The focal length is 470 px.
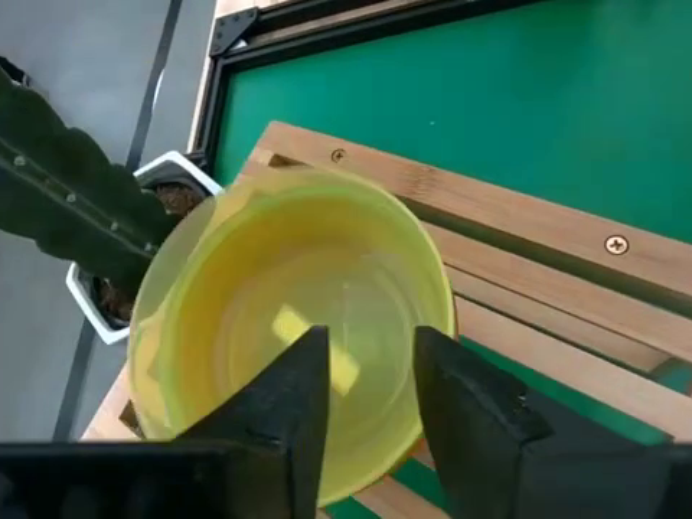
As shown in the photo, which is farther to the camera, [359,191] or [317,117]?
[317,117]

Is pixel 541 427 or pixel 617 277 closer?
pixel 541 427

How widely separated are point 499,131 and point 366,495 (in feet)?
1.09

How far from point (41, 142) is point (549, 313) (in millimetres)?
254

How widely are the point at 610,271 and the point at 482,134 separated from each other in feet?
0.84

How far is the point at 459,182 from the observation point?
0.23m

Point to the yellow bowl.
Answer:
(296,325)

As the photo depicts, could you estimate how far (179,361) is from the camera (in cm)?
18.7

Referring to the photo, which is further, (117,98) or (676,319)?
(117,98)

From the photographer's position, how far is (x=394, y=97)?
1.532 ft

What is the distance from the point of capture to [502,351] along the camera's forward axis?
7.84 inches

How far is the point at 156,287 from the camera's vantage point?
196mm

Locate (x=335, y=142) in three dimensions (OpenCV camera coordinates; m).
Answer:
(-0.006, -0.065, 0.261)

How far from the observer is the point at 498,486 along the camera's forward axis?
6.5cm

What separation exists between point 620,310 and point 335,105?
0.37 metres

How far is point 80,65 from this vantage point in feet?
7.42

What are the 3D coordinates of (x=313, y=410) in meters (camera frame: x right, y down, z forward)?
(-0.005, 0.024, 0.075)

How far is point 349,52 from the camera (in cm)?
50.6
